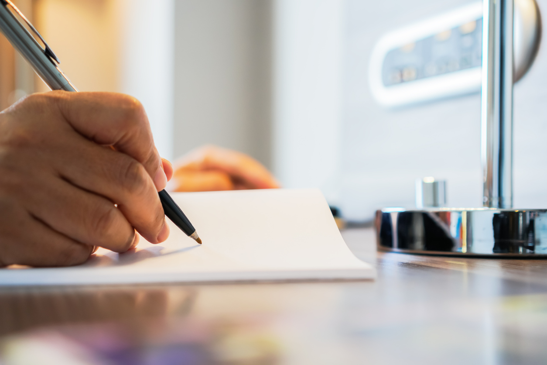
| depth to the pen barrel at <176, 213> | 34.8 cm |
